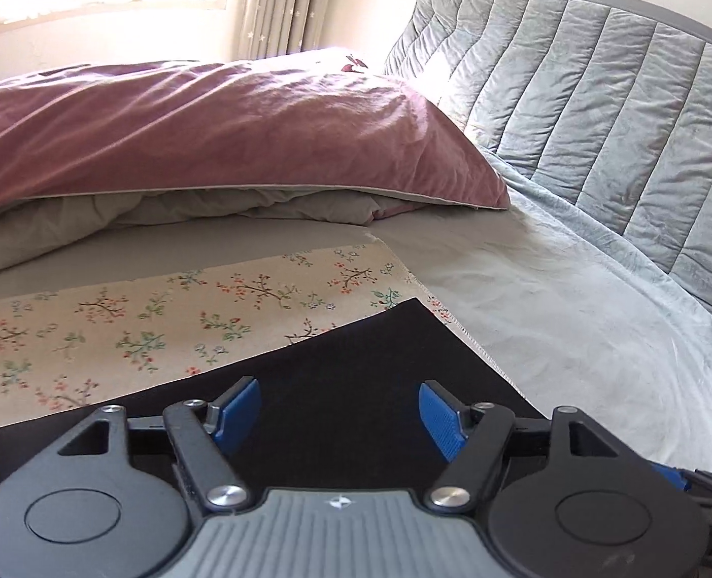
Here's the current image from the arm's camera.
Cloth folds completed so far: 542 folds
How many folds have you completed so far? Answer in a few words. 542 folds
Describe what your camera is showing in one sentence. My open gripper with blue finger pads is in front of a bed with a black cloth, a cream floral cloth, a mauve pillow and a quilted grey panel on the right.
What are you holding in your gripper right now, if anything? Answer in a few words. Nothing, the gripper is empty.
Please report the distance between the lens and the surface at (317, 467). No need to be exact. 22 centimetres
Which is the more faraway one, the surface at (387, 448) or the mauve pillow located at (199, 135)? the mauve pillow located at (199, 135)
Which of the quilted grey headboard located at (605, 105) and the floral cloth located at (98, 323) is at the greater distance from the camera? the quilted grey headboard
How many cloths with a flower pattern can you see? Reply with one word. One
